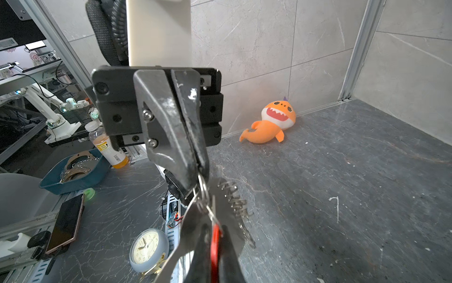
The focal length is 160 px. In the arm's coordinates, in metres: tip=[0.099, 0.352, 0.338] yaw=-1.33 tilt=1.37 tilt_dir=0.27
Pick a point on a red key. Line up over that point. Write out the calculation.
Red key: at (215, 240)
Spot straight below the gripper: below the picture
Offset right in the picture ≈ 0.003 m
Offset up in the picture ≈ -0.010 m (measured parallel to the ground, though from here the point appears above the landing spot)
Picture right, in the arm's axes = (cos(yaw), sin(yaw)) = (cos(-1.33), sin(-1.33)) = (0.238, -0.971)
Picture up, in the arm's axes = (-sin(yaw), cos(yaw)) = (0.971, 0.238)
Move = offset right · picture right + offset up · picture up = 0.003 · (0.238, -0.971) + (-0.010) · (0.971, 0.238) = (-0.009, -0.005) m
Target = tip + move = (0.099, 0.352) + (-0.009, -0.005) = (0.090, 0.347) m
Distance to move = √((-0.009)² + (-0.005)²) = 0.010 m
Lined up before the move (within 0.02 m)? 0.010 < 0.02, so yes
